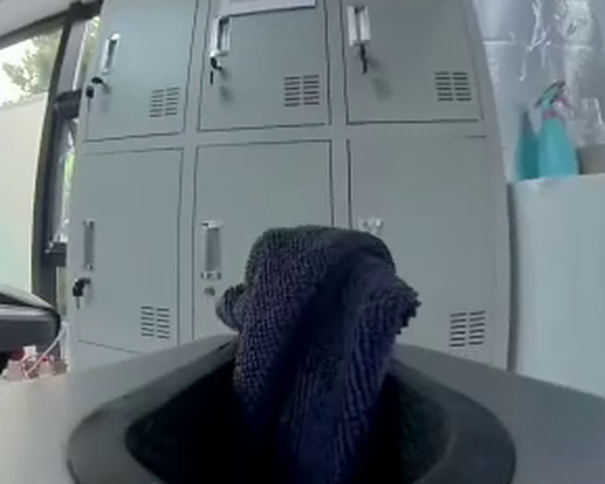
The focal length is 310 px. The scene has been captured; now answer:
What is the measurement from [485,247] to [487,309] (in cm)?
11.5

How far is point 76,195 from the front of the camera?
0.622 metres

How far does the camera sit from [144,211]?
60.1 cm

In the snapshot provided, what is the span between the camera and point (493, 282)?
53.3 cm

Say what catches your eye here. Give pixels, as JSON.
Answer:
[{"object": "dark blue cloth", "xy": [307, 355]}]

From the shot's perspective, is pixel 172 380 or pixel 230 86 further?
pixel 230 86

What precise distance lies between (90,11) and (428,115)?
2.166 meters

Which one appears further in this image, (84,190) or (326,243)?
(84,190)

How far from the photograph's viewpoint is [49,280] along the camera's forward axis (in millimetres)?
1489

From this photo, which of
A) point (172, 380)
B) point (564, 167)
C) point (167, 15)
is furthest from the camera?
point (167, 15)

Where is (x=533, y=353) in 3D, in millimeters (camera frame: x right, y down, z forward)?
(421, 220, 509)

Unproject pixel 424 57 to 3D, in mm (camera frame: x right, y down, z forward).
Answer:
(245, -356, 528)

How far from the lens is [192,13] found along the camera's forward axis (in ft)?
1.887

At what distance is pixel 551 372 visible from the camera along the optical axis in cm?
48.0

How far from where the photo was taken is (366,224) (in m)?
0.553

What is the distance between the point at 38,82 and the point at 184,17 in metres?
1.744

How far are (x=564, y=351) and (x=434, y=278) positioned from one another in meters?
0.280

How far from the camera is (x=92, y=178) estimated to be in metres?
0.615
